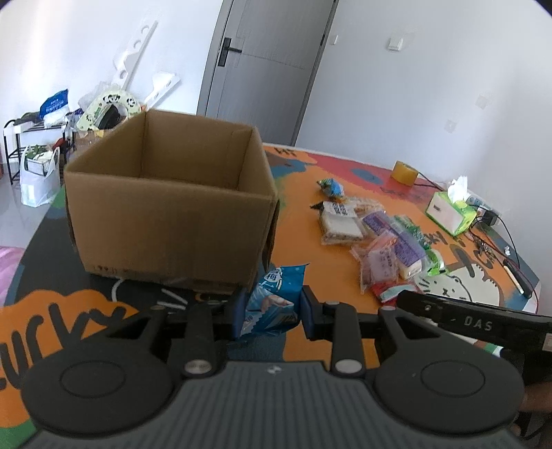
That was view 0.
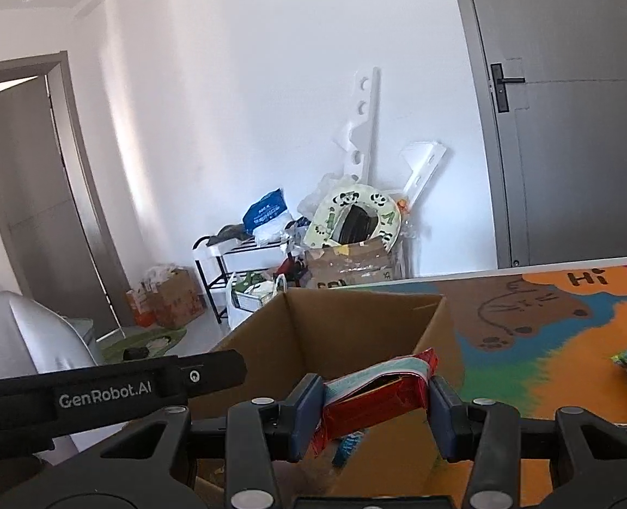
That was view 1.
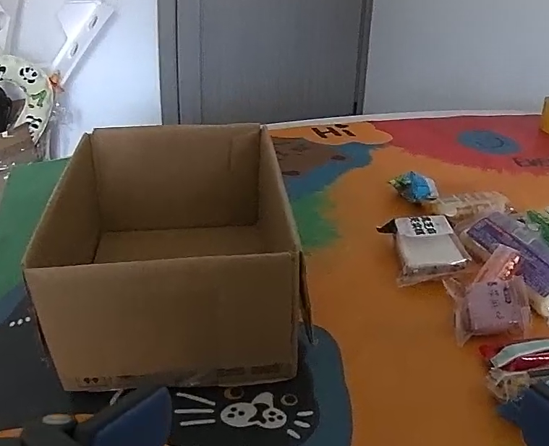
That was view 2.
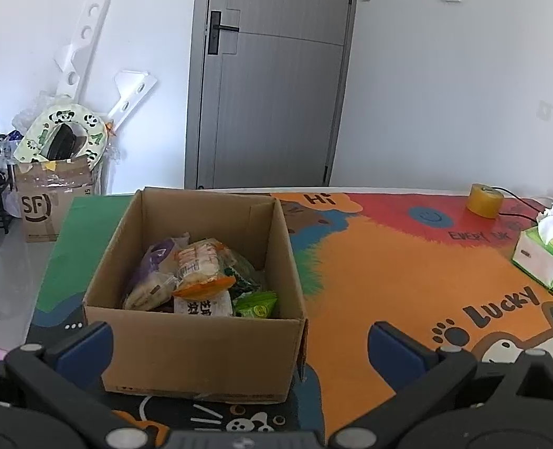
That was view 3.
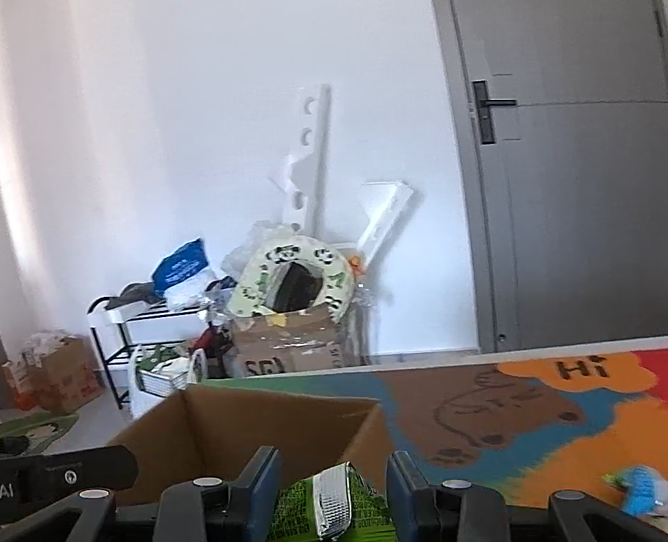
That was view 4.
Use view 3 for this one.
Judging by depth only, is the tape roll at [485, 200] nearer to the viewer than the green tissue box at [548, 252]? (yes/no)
No
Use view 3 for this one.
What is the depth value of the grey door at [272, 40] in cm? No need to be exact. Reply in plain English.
Seen from the camera, the grey door at [272, 40] lies at a depth of 192 centimeters.
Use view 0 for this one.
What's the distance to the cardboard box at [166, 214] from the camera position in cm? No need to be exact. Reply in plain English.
The z-distance from the camera to the cardboard box at [166, 214] is 16 centimeters.
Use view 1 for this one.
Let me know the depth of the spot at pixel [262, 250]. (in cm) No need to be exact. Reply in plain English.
The camera sees the spot at pixel [262, 250] at a depth of 212 centimeters.
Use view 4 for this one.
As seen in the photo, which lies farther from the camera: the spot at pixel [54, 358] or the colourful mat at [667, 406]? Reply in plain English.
Of the spot at pixel [54, 358] and the colourful mat at [667, 406], the more remote from the camera is the spot at pixel [54, 358].
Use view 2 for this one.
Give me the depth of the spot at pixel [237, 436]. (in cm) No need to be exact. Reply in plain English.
Measured from the camera, the spot at pixel [237, 436] is 30 centimeters away.
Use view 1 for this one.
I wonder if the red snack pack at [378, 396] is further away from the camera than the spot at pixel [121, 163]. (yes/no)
No
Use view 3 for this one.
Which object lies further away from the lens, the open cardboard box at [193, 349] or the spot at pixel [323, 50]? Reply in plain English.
Of the open cardboard box at [193, 349] and the spot at pixel [323, 50], the more distant from the viewpoint is the spot at pixel [323, 50].
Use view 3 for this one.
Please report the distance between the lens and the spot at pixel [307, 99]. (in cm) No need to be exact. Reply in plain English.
The z-distance from the camera to the spot at pixel [307, 99] is 214 centimeters.
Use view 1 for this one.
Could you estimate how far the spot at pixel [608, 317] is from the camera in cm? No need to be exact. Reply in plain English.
The scene depth at the spot at pixel [608, 317] is 35 centimeters.
